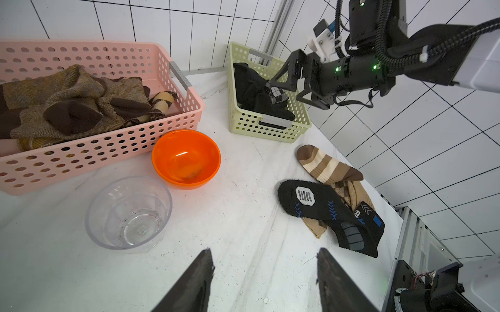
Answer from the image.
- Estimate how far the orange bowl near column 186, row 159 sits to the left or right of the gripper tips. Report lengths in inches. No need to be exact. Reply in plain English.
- Roughly 6 inches left for the orange bowl near column 186, row 159.
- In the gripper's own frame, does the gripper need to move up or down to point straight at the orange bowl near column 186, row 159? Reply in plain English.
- In the gripper's frame, pointing straight at the orange bowl near column 186, row 159 requires the gripper to move down.
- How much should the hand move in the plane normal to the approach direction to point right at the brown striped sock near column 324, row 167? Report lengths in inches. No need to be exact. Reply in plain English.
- The in-plane displacement from the gripper axis to the brown striped sock near column 324, row 167 amounts to 7 inches right and 6 inches down.
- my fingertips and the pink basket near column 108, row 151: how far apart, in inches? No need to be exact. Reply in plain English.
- The fingertips are 12 inches from the pink basket near column 108, row 151.
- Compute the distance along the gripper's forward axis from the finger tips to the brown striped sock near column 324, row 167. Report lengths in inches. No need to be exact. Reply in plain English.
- About 14 inches along the axis.
